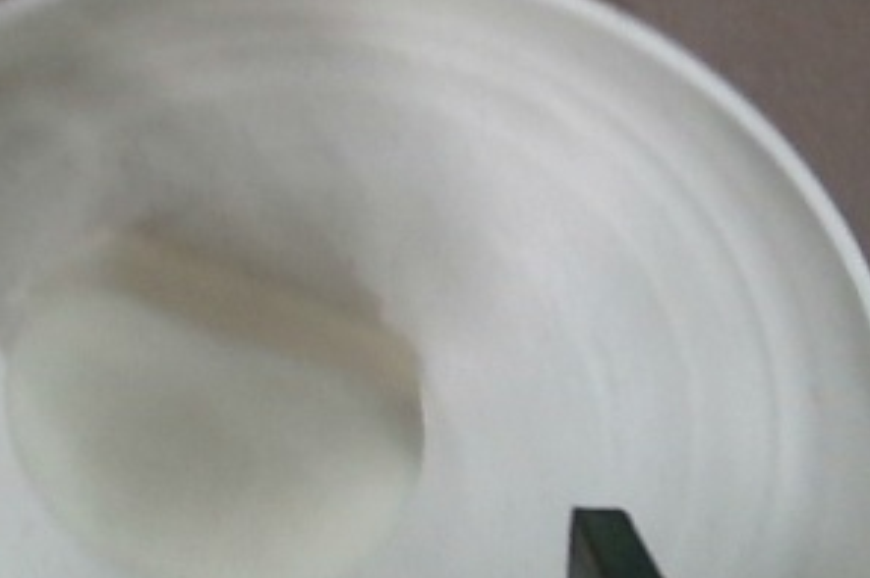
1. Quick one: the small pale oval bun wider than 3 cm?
yes
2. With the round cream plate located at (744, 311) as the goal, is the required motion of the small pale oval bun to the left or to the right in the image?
right
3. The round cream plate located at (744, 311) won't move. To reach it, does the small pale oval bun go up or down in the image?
up
